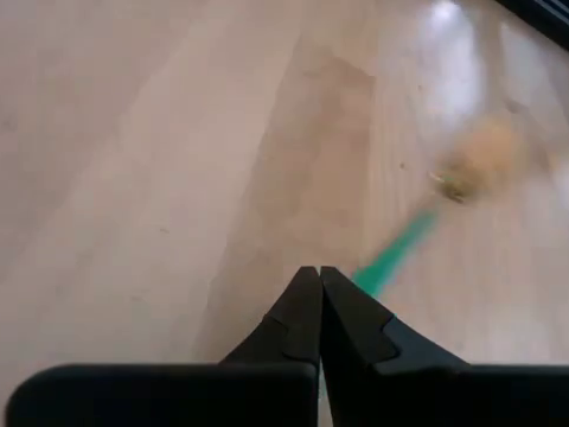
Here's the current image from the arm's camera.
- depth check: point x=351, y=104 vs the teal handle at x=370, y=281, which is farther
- Point x=351, y=104.
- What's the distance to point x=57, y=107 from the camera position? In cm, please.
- About 11cm.
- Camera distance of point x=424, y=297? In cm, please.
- About 14cm.
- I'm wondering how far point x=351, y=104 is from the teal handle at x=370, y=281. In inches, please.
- About 3in.
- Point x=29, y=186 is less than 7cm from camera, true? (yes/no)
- No.
